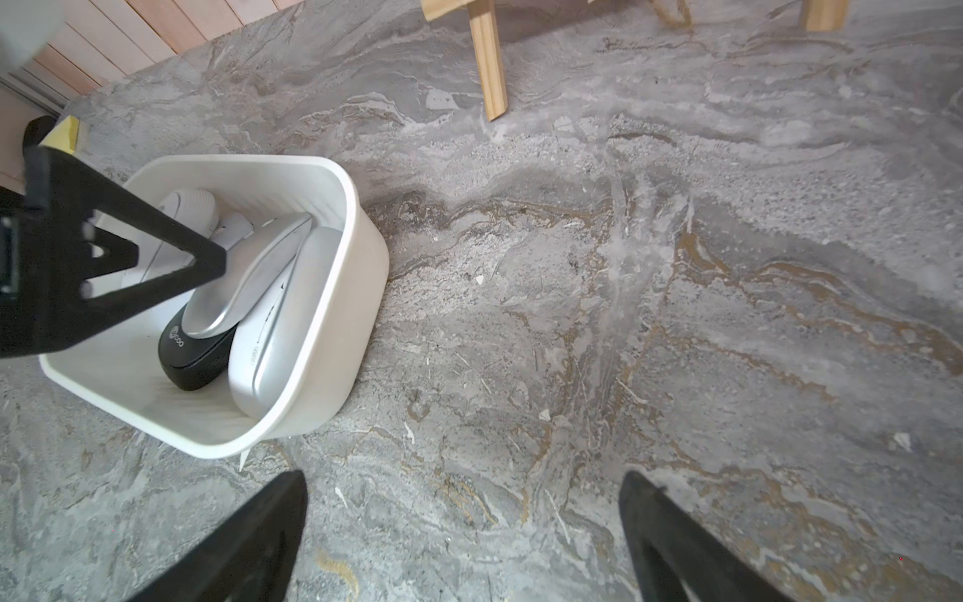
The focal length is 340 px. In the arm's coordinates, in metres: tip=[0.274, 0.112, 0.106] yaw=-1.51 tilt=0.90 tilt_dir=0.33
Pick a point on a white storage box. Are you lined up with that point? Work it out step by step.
White storage box: pixel (333, 355)
Spot straight below the gripper: (522, 469)
Error right in the image ~ -0.096 m
Error up in the image ~ 0.054 m
Image right, in the arm's axes = (cos(yaw), sin(yaw)) = (cos(-1.51), sin(-1.51)) = (0.061, -0.998)
Image up, in the arm's axes = (-sin(yaw), cos(yaw)) = (0.998, 0.061)
Move = error right * image right + error up * image up = -0.096 * (0.061, -0.998) + 0.054 * (0.998, 0.061) = (0.048, 0.099) m
New position = tip + move = (0.274, 0.112) + (0.048, 0.099) = (0.322, 0.211) m
Length of the move = sqrt(0.048**2 + 0.099**2) = 0.110 m
Lined up (within 0.02 m)? 0.110 >= 0.02, so no
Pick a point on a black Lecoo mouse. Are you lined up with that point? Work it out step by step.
Black Lecoo mouse: pixel (193, 359)
Spot straight below the gripper: (522, 469)
Error right in the image ~ -0.222 m
Error up in the image ~ 0.062 m
Image right, in the arm's axes = (cos(yaw), sin(yaw)) = (cos(-1.51), sin(-1.51)) = (0.061, -0.998)
Image up, in the arm's axes = (-sin(yaw), cos(yaw)) = (0.998, 0.061)
Move = error right * image right + error up * image up = -0.222 * (0.061, -0.998) + 0.062 * (0.998, 0.061) = (0.048, 0.225) m
New position = tip + move = (0.274, 0.112) + (0.048, 0.225) = (0.322, 0.337) m
Length of the move = sqrt(0.048**2 + 0.225**2) = 0.230 m
Lined up (within 0.02 m)? 0.230 >= 0.02, so no
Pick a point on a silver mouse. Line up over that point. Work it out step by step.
Silver mouse: pixel (245, 282)
Spot straight below the gripper: (522, 469)
Error right in the image ~ -0.158 m
Error up in the image ~ 0.098 m
Image right, in the arm's axes = (cos(yaw), sin(yaw)) = (cos(-1.51), sin(-1.51)) = (0.061, -0.998)
Image up, in the arm's axes = (-sin(yaw), cos(yaw)) = (0.998, 0.061)
Move = error right * image right + error up * image up = -0.158 * (0.061, -0.998) + 0.098 * (0.998, 0.061) = (0.088, 0.164) m
New position = tip + move = (0.274, 0.112) + (0.088, 0.164) = (0.362, 0.276) m
Length of the move = sqrt(0.088**2 + 0.164**2) = 0.186 m
Lined up before moving (within 0.02 m)? 0.186 >= 0.02, so no
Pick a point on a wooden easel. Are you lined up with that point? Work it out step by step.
Wooden easel: pixel (490, 67)
Spot straight below the gripper: (522, 469)
Error right in the image ~ 0.000 m
Error up in the image ~ 0.234 m
Image right, in the arm's axes = (cos(yaw), sin(yaw)) = (cos(-1.51), sin(-1.51)) = (0.061, -0.998)
Image up, in the arm's axes = (-sin(yaw), cos(yaw)) = (0.998, 0.061)
Move = error right * image right + error up * image up = 0.000 * (0.061, -0.998) + 0.234 * (0.998, 0.061) = (0.234, 0.014) m
New position = tip + move = (0.274, 0.112) + (0.234, 0.014) = (0.508, 0.126) m
Length of the move = sqrt(0.234**2 + 0.014**2) = 0.234 m
Lined up (within 0.02 m)? 0.234 >= 0.02, so no
